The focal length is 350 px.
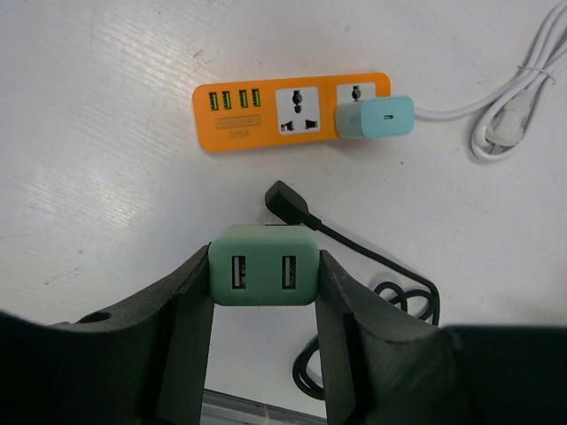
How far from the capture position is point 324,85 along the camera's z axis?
26.8cm

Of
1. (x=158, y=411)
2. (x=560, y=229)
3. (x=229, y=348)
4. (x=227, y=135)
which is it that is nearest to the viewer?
(x=158, y=411)

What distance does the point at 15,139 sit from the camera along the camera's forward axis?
0.822 ft

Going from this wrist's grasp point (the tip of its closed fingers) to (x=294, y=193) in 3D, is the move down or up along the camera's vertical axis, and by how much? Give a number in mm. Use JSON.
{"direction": "up", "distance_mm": 36}

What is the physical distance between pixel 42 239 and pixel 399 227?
317 millimetres

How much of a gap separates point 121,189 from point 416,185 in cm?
27.1

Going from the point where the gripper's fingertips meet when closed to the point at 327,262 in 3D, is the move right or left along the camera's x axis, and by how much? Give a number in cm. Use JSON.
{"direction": "right", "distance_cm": 2.2}

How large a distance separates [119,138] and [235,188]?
99mm

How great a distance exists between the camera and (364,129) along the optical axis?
0.782 ft

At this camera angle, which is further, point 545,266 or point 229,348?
point 545,266

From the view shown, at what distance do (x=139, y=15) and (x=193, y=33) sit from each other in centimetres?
3.9

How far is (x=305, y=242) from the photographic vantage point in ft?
0.419

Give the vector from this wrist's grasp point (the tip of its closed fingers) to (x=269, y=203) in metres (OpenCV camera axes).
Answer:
(-0.004, -0.027, 0.129)

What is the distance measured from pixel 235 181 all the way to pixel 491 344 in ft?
0.901

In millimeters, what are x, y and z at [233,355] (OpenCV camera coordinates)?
(-47, 136, 335)

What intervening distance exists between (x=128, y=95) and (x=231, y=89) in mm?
81

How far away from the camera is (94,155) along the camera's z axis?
0.266m

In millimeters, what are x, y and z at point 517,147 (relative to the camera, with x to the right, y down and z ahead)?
(224, -64, 326)

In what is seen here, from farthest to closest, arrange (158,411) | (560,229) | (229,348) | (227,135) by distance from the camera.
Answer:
(560,229) > (229,348) > (227,135) > (158,411)

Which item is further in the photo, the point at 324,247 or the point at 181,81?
the point at 324,247

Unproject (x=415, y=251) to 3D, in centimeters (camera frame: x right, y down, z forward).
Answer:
(14.0, 3.9, 36.1)

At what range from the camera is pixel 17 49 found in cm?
23.9

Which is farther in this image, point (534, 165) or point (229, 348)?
point (534, 165)

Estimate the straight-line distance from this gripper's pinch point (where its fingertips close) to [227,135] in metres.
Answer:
0.137

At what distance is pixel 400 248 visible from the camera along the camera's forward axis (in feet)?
1.164

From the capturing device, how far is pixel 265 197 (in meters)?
0.295

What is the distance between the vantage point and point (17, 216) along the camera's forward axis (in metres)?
0.262
